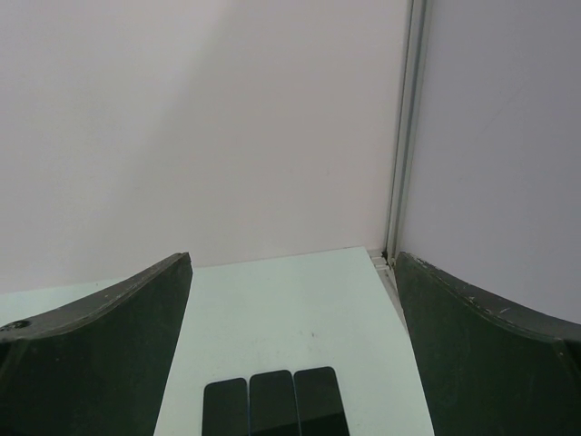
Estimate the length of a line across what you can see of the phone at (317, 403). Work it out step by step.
True size ≈ 6.7 cm
Opposite edges: (298, 407), (341, 400)
Size in the image = √((341 - 298)² + (407 - 400)²) = 44 px
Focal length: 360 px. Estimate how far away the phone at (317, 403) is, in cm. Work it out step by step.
Depth = focal length × true size / size in the image = 360 × 6.7 / 44 = 54.8 cm
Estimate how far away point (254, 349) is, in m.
0.632
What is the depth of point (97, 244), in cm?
75.2
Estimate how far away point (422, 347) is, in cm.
11.9
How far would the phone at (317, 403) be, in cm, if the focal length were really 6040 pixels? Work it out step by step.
Depth = focal length × true size / size in the image = 6040 × 6.7 / 44 = 919.7 cm
